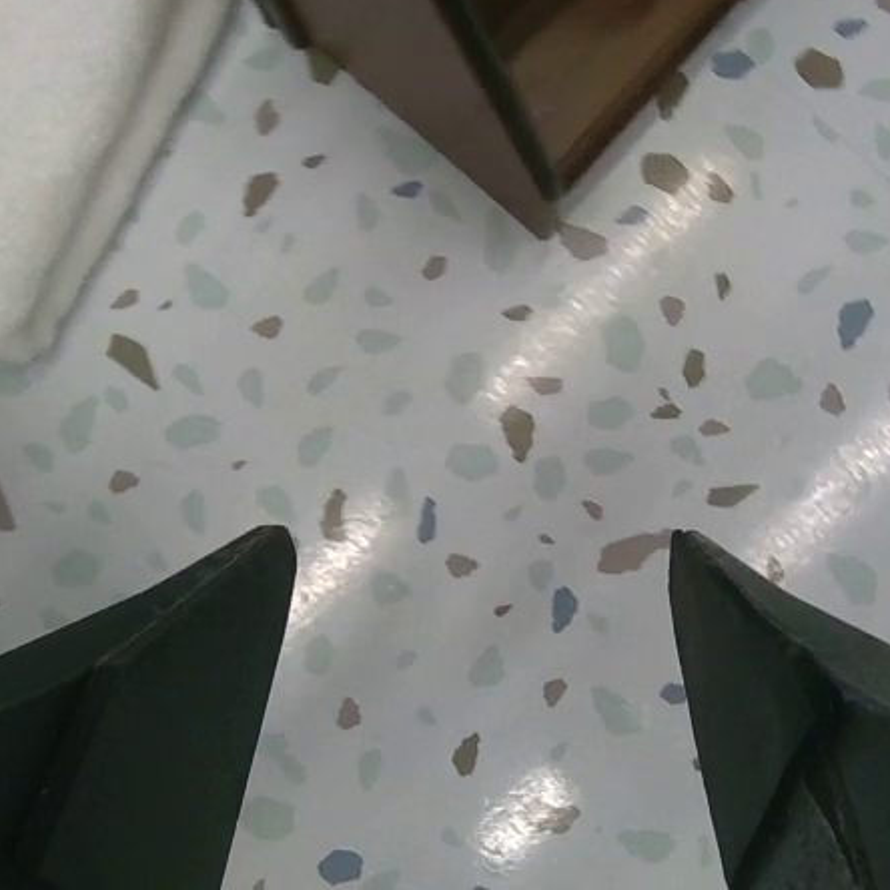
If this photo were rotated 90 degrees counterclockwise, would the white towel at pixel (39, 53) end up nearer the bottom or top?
Bottom.
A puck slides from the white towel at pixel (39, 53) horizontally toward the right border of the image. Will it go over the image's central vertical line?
Yes.
